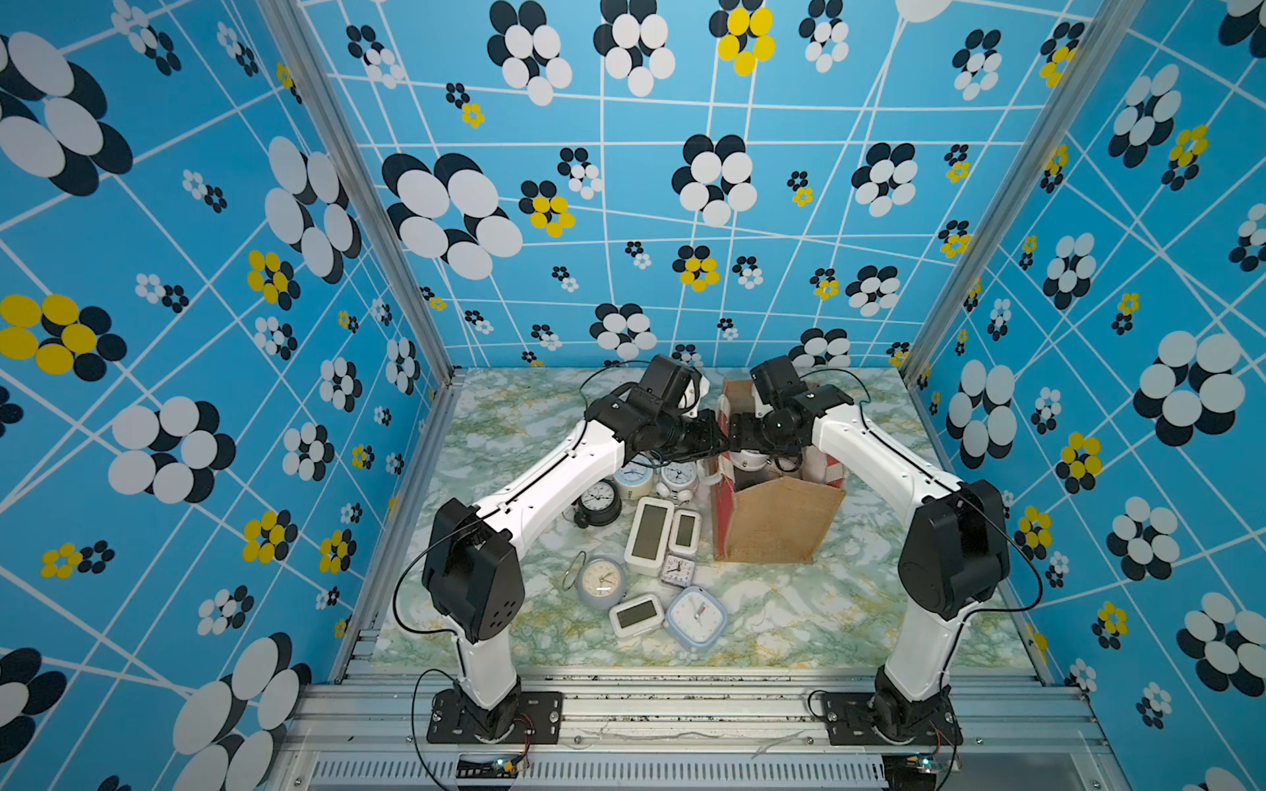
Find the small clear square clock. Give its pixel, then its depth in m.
(676, 571), 0.882 m
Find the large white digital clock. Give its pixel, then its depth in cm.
(647, 549), 89.1 cm
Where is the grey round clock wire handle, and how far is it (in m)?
(599, 581), 0.847 m
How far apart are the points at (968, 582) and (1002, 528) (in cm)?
6.6
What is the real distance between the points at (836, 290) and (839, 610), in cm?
67.4
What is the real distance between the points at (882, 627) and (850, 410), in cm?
45.0
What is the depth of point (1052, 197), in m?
0.83
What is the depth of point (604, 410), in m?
0.60
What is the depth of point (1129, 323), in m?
0.70
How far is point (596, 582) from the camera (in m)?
0.85
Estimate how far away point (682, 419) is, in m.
0.71
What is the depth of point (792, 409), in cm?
66.6
